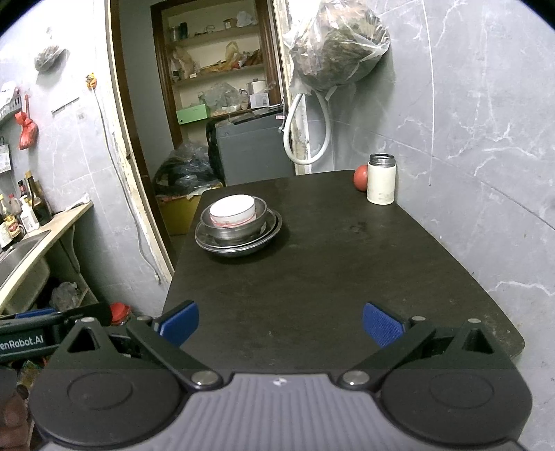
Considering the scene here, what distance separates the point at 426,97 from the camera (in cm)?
36.7

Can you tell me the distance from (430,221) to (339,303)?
0.281 m

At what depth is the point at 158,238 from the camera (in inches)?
44.77

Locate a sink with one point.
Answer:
[24, 250]

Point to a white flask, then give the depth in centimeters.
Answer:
(382, 179), 55.2 centimeters

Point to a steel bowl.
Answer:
(243,231)

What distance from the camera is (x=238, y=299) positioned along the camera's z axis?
363 millimetres

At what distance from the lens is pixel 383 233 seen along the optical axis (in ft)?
1.513

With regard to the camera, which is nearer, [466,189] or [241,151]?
[466,189]

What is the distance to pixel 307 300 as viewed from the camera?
1.143ft

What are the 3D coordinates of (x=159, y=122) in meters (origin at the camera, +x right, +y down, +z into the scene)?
(-1.026, -0.975, 1.797)

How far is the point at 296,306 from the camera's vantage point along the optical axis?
0.341 m

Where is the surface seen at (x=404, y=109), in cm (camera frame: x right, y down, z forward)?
(25.6, -27.7, 45.1)

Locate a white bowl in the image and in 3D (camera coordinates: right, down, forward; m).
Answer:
(232, 210), at (-0.089, -0.052, 0.445)

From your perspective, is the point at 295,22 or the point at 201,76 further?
the point at 201,76

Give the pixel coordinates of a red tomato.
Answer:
(361, 177)

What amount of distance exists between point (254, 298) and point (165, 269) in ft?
3.280

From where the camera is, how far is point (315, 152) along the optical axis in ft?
3.308

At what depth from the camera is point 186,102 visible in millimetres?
2072

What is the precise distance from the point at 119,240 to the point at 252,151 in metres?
0.830

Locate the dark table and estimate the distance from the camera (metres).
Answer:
(312, 278), 0.386 metres

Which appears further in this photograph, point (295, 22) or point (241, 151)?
point (241, 151)

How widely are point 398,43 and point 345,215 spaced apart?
401 mm
